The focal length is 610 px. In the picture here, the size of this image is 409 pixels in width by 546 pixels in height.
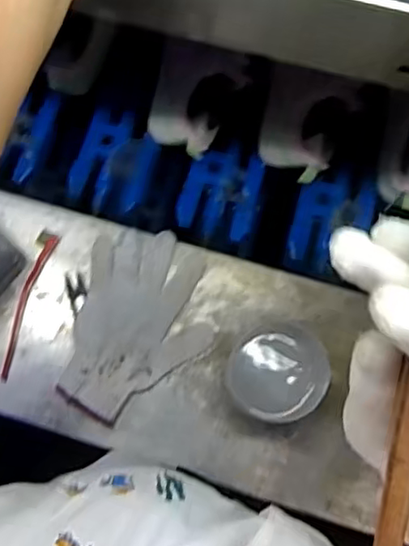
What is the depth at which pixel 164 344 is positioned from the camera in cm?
66.8

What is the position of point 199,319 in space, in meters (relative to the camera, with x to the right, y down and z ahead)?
(-0.006, 0.051, 0.679)

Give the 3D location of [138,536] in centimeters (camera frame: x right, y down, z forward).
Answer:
(-3.2, 12.6, 30.0)

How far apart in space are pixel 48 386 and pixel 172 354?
138 mm

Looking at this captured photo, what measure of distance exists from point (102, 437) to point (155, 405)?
0.211ft

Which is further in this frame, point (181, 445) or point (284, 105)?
point (284, 105)

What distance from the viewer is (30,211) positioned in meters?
0.696

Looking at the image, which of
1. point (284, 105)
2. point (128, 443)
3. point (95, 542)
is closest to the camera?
point (95, 542)

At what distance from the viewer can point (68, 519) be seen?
29.4cm

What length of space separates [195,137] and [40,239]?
0.219 m

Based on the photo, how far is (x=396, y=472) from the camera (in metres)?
0.232

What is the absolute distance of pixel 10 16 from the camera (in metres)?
0.293

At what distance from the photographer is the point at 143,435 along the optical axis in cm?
64.8

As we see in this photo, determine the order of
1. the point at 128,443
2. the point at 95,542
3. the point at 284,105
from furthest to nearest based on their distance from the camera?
the point at 284,105, the point at 128,443, the point at 95,542

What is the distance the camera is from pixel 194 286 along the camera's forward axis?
2.257ft

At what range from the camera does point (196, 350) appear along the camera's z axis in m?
0.669

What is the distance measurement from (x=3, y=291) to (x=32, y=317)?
4.9 centimetres

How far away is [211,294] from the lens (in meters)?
0.686

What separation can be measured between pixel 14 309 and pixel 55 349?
0.066 meters

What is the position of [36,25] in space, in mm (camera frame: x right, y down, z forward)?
(-88, -129, 304)

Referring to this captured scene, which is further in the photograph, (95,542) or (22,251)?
(22,251)
